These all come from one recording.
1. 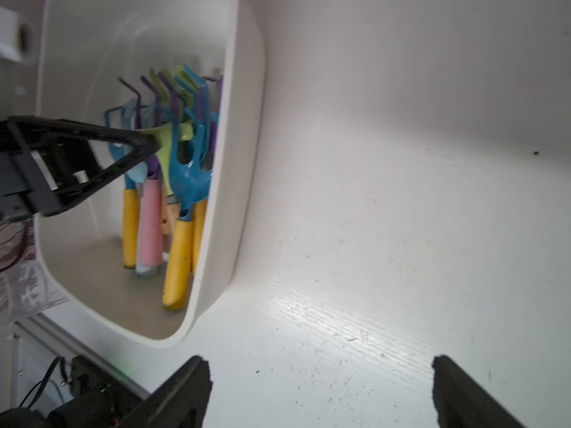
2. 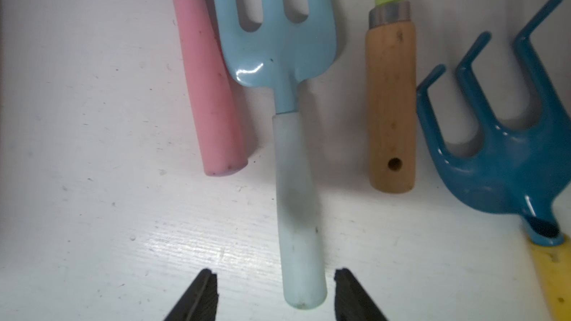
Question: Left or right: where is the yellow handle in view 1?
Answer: left

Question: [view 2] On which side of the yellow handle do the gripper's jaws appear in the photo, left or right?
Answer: left

